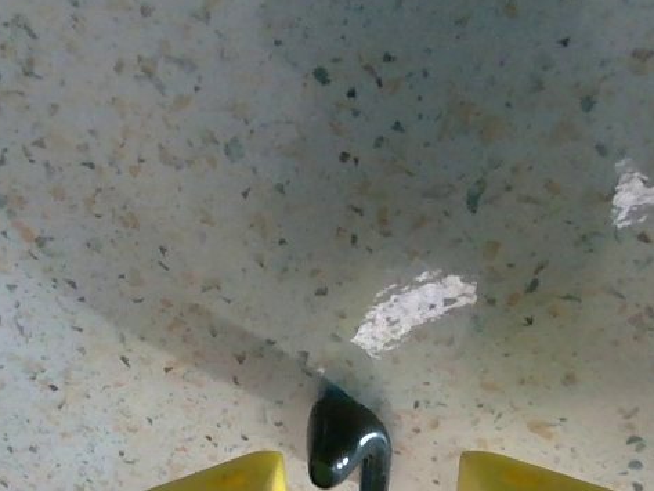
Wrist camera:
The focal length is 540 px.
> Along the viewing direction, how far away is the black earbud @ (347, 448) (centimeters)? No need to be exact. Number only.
9
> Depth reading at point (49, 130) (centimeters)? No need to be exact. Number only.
9
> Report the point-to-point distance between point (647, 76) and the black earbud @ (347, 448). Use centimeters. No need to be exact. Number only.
7
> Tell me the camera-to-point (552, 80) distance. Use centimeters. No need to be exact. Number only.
7
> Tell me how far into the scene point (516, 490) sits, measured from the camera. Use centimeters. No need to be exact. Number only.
7
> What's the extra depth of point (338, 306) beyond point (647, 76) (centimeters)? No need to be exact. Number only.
3
